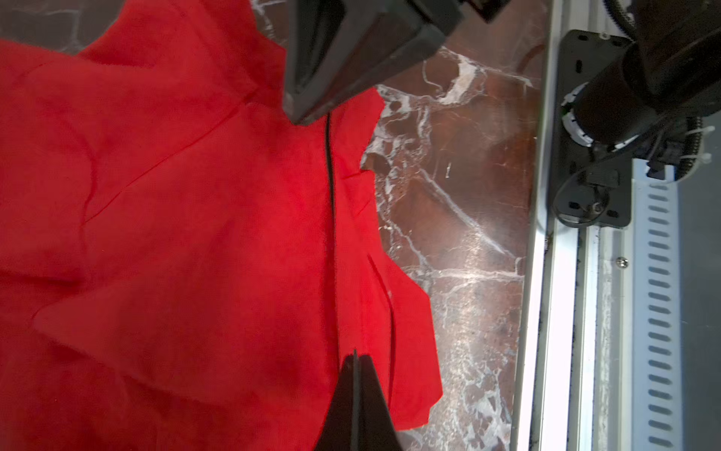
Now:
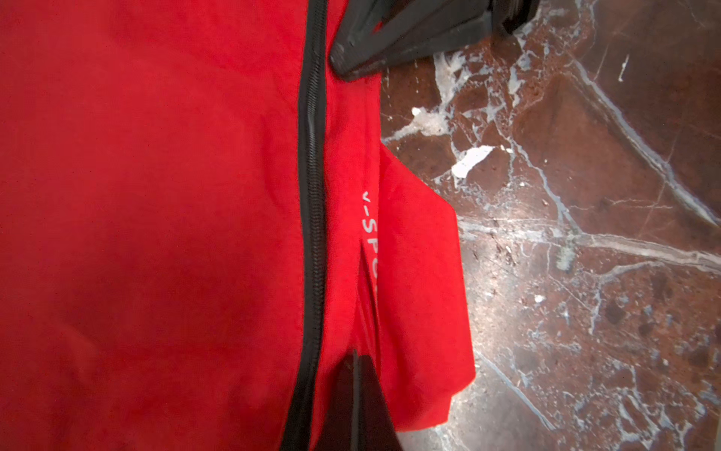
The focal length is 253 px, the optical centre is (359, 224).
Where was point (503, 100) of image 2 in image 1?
[383, 198]
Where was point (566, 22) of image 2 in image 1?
[414, 146]
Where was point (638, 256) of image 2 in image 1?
[465, 279]
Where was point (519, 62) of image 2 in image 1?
[390, 174]
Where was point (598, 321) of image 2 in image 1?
[447, 320]
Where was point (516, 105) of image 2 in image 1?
[391, 200]
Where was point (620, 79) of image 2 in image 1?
[447, 176]
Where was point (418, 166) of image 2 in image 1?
hidden
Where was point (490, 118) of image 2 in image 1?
[377, 210]
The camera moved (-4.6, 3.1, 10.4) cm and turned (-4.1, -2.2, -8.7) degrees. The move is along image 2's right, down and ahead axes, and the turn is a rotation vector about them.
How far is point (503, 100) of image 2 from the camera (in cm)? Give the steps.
Match in image 1: (383, 198)
Lens distortion: small, but non-square pixels can throw off triangulation
Depth by eye ~ 15.0 cm
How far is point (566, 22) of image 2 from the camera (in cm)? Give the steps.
Match in image 1: (414, 146)
Lens distortion: small, but non-square pixels can throw off triangulation
Depth by eye ~ 15.5 cm
